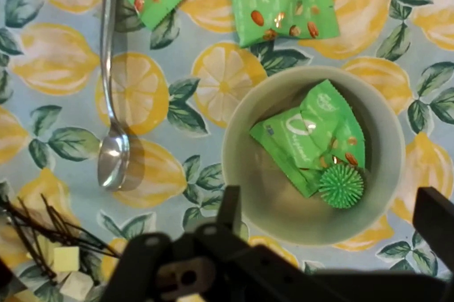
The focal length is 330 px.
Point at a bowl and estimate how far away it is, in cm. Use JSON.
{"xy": [245, 168], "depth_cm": 29.4}
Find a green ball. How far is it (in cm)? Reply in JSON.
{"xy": [341, 186], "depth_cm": 28.0}
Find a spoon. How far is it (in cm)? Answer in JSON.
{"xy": [112, 161], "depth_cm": 31.1}
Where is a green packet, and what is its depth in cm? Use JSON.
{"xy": [311, 133], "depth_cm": 28.0}
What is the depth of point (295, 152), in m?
0.286
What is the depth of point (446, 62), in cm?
30.2
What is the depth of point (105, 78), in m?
0.317
